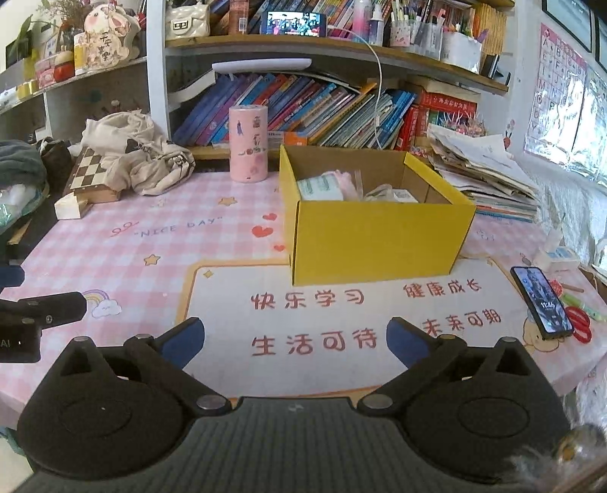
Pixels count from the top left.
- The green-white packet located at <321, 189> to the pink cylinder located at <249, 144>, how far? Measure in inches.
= 12.3
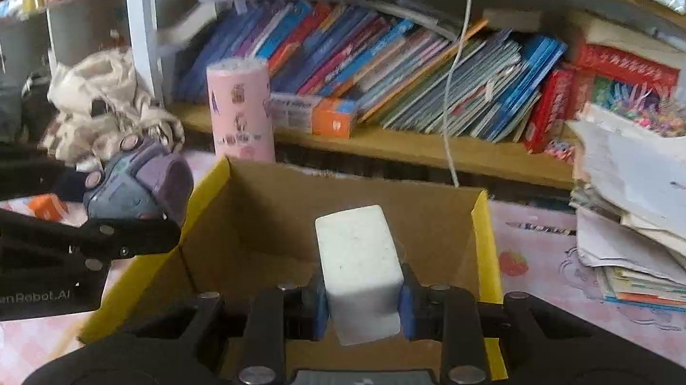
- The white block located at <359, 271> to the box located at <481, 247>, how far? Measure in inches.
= 6.5
